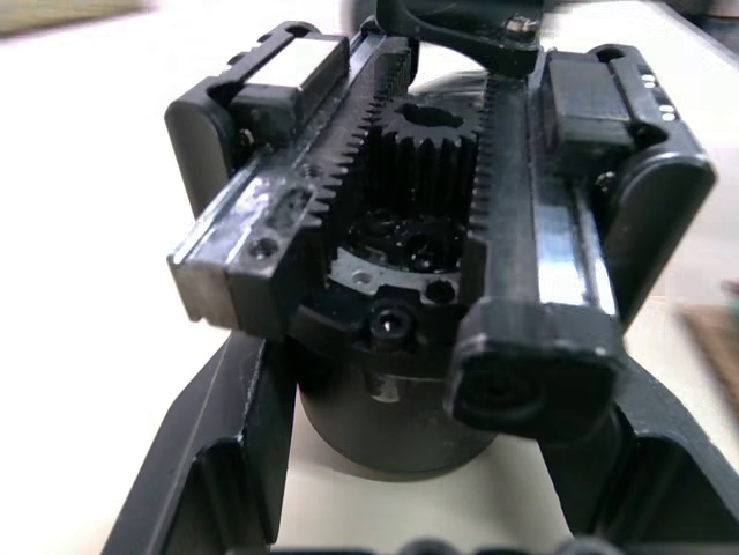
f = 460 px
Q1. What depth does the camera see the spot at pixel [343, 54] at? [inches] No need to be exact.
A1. Somewhere near 3 in.

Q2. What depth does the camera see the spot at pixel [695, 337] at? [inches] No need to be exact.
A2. Somewhere near 5 in.

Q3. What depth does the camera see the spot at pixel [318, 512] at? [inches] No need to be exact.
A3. Somewhere near 3 in.

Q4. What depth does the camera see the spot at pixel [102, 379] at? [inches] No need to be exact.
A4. Somewhere near 4 in.

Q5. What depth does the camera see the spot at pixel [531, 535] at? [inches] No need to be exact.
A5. Somewhere near 3 in.

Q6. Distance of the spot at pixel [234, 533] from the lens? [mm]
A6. 63 mm, roughly.

